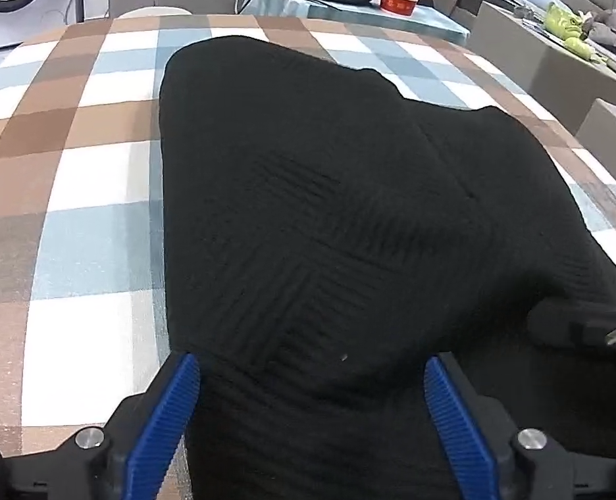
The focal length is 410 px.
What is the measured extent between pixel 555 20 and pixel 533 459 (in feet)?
4.54

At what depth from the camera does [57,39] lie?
0.43m

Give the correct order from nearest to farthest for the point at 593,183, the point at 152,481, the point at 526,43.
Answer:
the point at 152,481
the point at 593,183
the point at 526,43

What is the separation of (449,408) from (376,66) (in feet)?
1.59

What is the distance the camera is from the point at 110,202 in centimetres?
24.7

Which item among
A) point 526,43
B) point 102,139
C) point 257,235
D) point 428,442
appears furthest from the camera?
point 526,43

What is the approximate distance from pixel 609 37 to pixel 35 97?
10.138 feet

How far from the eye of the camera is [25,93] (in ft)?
1.09

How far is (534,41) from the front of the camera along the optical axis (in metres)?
0.80

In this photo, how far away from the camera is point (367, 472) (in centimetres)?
13.6

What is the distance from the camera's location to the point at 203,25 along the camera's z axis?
19.96 inches

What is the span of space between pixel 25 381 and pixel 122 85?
30.8 cm

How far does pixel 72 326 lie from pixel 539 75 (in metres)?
1.04

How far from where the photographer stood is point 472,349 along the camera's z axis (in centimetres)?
18.3

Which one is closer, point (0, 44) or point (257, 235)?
point (257, 235)

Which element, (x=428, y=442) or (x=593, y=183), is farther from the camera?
(x=593, y=183)

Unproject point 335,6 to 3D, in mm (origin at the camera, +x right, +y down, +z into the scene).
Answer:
(84, -752, 1091)

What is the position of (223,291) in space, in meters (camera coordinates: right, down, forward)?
(-0.036, 0.018, 0.168)

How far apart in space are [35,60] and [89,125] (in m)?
0.22

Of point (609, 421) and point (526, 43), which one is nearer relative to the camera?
point (609, 421)

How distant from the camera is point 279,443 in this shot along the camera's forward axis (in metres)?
0.14

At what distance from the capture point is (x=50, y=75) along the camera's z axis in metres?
0.36

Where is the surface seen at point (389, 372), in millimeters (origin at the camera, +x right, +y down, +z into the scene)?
(35, 51, 164)
